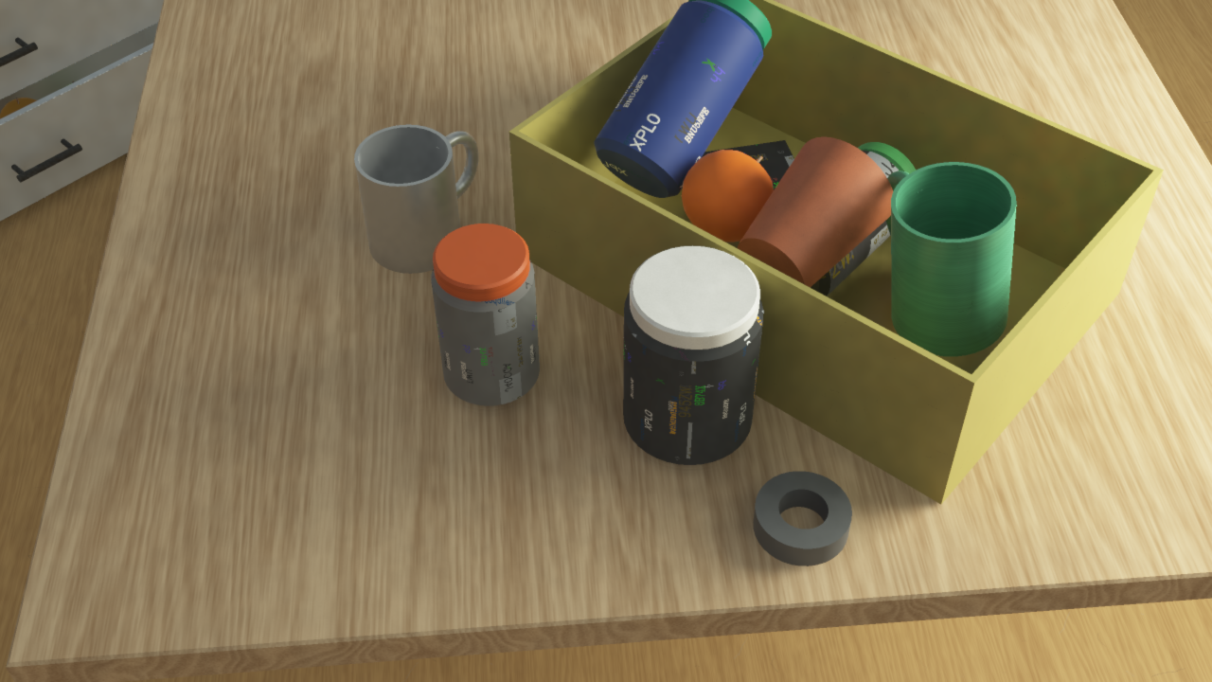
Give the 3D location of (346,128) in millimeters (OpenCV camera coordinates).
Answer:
(-223, -183, 1214)

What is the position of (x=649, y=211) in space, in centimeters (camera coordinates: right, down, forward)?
(2.9, -8.8, 96.1)

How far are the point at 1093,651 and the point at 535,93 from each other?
2.889ft

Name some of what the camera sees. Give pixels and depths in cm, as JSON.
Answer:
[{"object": "jar", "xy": [486, 314], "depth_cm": 92.1}, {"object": "cup", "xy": [819, 210], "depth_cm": 94.0}]

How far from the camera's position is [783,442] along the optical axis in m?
0.970

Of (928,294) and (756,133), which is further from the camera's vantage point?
(756,133)

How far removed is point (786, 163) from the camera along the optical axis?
113.1 cm

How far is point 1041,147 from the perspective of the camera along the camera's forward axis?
103.5 cm

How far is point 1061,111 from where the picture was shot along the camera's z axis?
48.25 inches

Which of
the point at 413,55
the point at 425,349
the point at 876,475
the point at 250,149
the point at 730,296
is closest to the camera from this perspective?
the point at 730,296

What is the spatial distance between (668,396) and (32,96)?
1.640m

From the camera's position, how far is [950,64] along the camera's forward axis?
1273 millimetres

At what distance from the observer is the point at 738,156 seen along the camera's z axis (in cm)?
101.2

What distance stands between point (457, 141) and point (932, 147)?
14.54 inches

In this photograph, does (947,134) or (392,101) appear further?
(392,101)

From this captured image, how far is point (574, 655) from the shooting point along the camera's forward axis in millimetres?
1561

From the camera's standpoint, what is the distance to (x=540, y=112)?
3.385 feet

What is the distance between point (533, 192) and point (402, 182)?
0.423 feet
